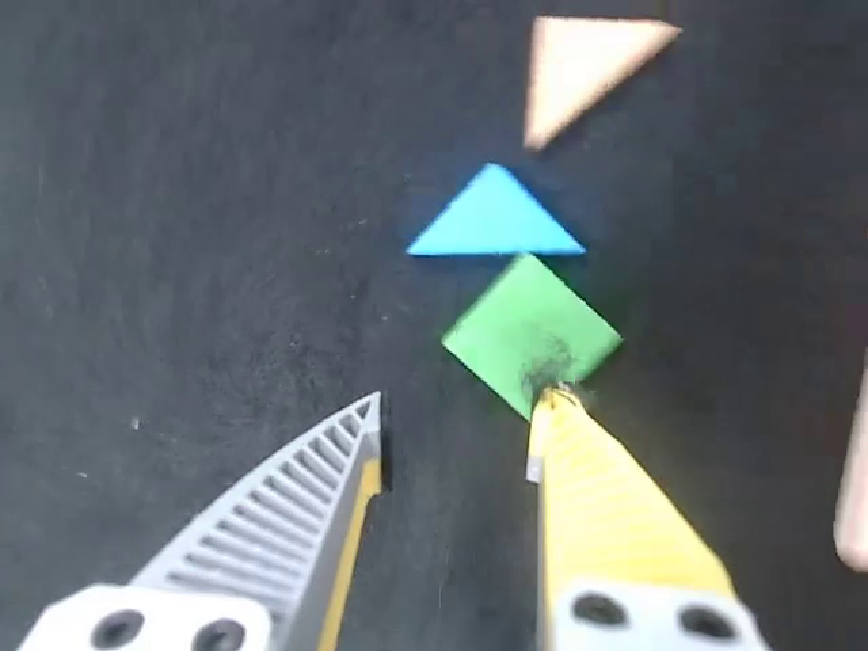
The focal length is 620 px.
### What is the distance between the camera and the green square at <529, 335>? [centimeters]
17.1cm

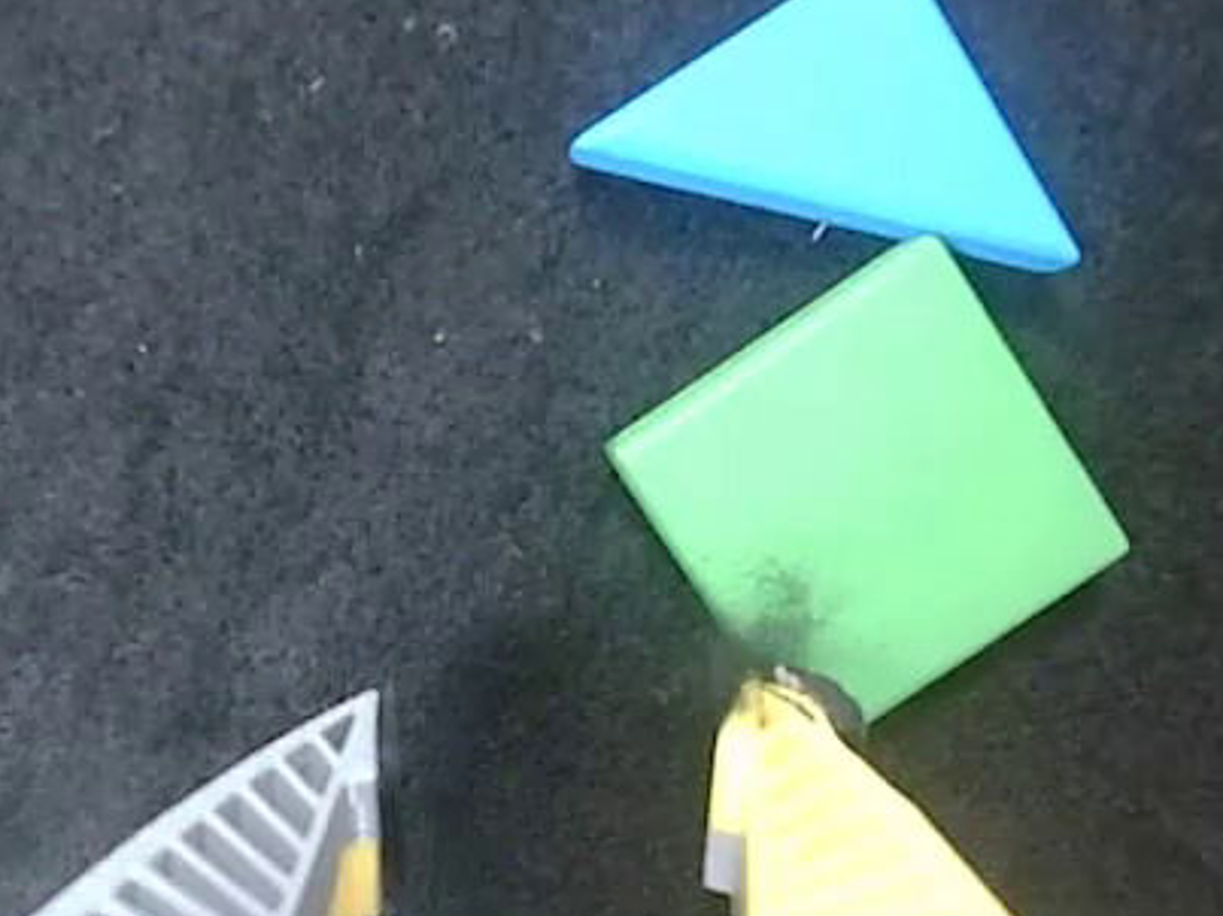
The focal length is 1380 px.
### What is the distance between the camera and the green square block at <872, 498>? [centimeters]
12.6cm

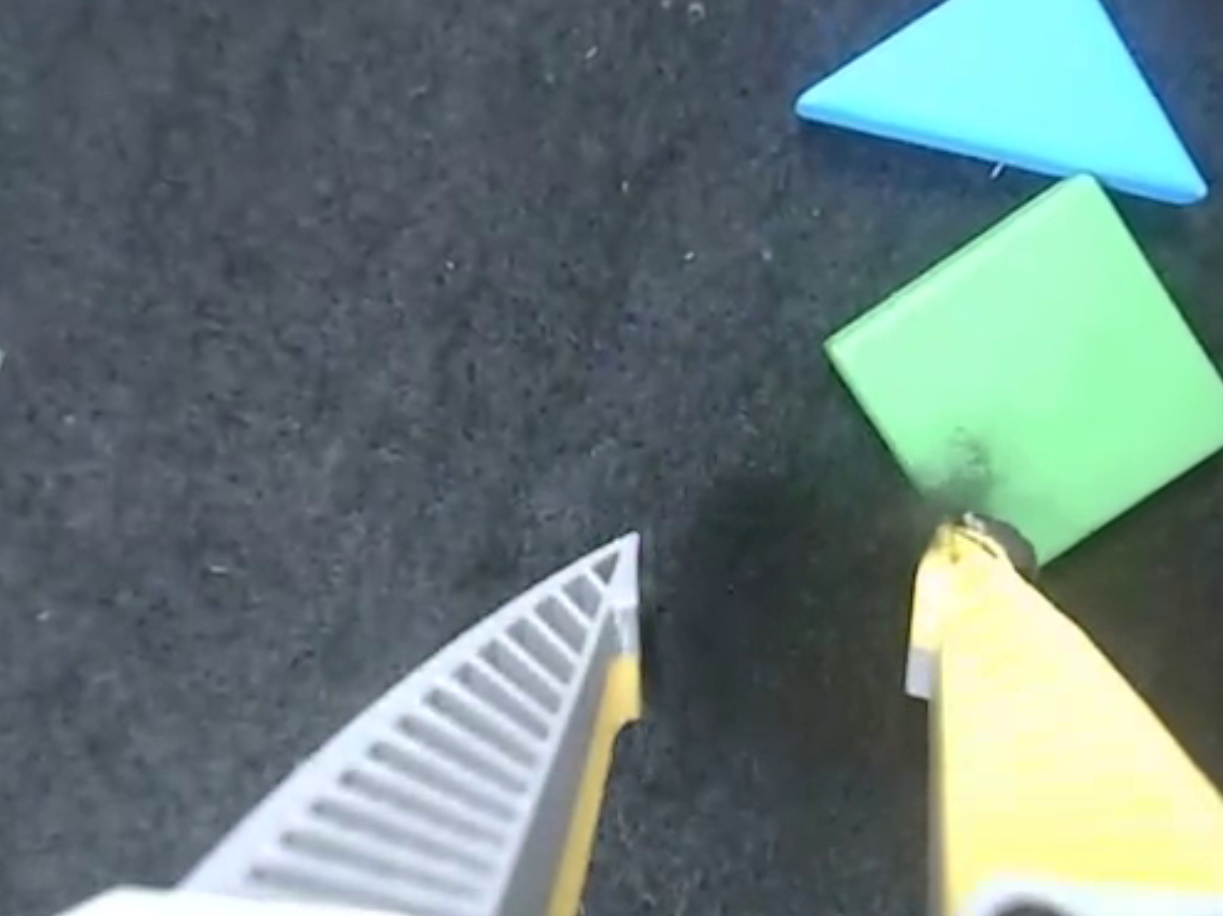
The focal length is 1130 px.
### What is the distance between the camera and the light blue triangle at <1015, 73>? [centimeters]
12.7cm

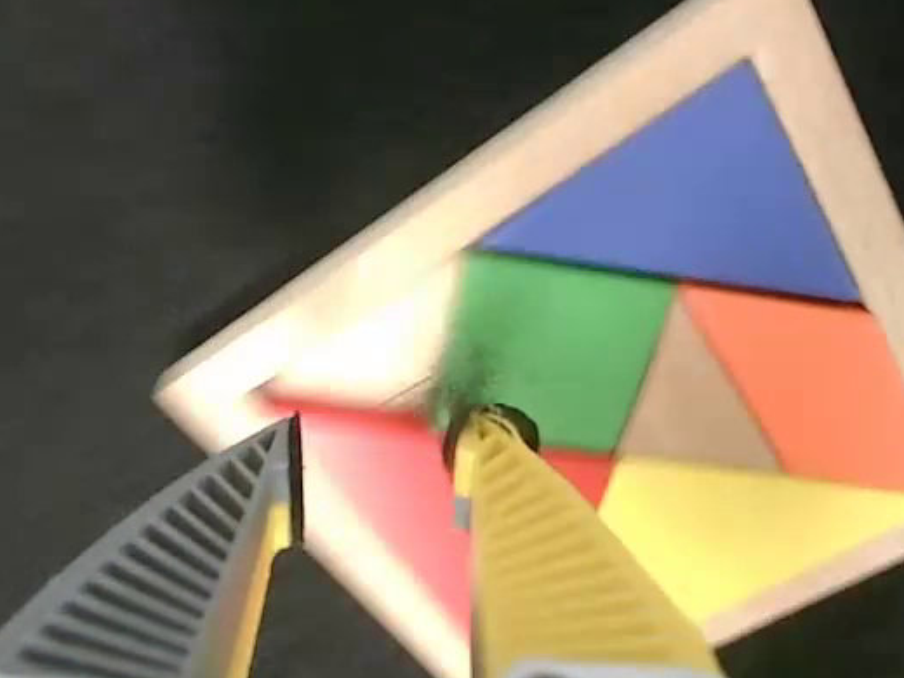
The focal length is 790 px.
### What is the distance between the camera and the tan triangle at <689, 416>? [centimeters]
14.2cm

